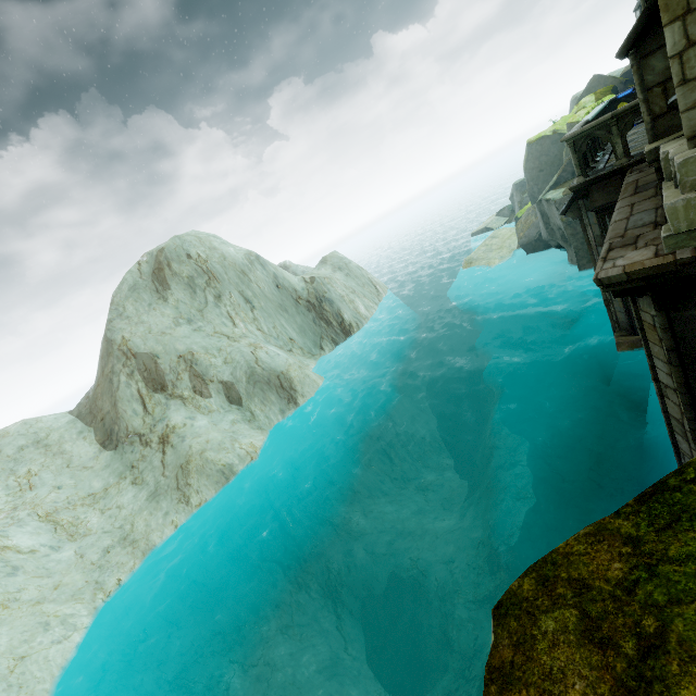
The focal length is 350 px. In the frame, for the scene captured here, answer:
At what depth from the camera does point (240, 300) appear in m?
26.3

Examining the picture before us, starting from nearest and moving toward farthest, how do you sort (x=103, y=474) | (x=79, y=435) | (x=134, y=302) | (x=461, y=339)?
(x=103, y=474)
(x=79, y=435)
(x=134, y=302)
(x=461, y=339)

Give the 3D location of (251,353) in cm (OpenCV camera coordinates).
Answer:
(-616, 38, 2228)

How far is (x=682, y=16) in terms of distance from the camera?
371 cm

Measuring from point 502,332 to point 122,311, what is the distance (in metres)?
26.5

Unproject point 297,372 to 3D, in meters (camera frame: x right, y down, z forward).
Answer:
(-3.24, 1.57, 22.33)

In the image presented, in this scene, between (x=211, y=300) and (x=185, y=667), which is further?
(x=211, y=300)

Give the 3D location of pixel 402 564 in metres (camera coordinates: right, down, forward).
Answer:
(2.37, 9.35, 14.99)

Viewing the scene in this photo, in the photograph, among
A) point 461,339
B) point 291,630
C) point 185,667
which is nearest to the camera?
point 185,667

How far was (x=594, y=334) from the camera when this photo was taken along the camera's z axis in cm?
1744

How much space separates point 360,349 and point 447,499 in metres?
13.7

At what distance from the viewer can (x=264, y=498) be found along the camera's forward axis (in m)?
17.4

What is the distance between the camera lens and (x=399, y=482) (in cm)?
2150

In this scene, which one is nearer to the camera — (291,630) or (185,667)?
(185,667)

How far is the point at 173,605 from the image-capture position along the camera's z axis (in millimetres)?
14391

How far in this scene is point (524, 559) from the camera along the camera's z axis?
37.3 feet

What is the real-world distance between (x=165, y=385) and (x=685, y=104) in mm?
23217

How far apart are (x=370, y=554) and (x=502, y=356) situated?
552 inches

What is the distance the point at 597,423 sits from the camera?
14250 millimetres

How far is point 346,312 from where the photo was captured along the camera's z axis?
97.1ft

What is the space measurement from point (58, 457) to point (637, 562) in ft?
83.0

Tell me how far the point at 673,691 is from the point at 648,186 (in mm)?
8645

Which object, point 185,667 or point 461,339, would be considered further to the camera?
point 461,339
